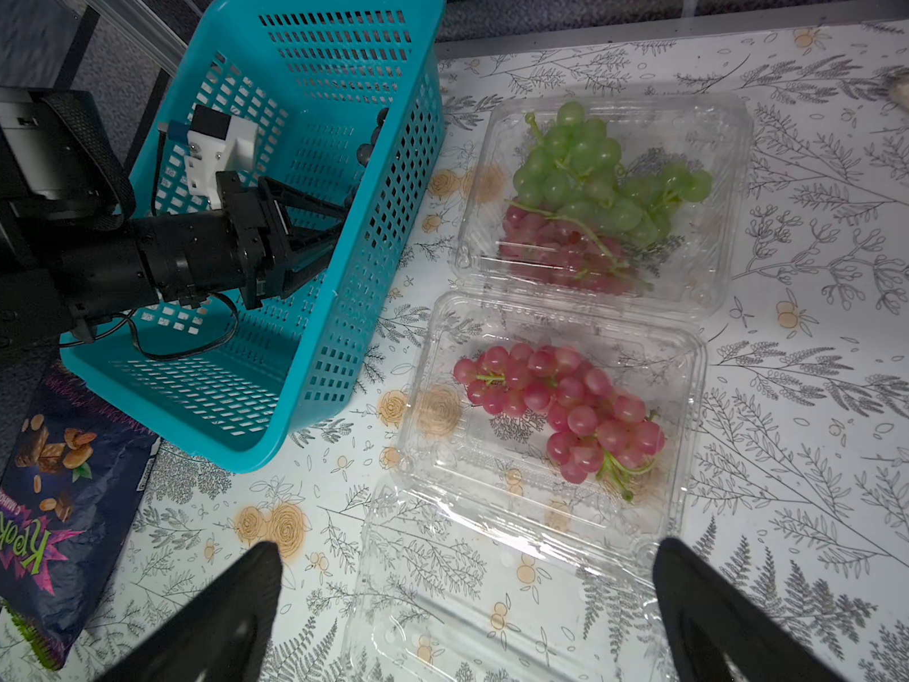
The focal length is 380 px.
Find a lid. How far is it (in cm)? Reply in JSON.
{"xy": [625, 237], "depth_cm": 25.8}
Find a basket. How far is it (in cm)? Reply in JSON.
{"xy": [307, 69], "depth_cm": 38.3}
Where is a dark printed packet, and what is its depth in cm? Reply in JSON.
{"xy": [42, 555], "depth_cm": 36.3}
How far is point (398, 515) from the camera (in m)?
0.309
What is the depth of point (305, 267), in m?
0.325
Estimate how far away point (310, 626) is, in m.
0.313
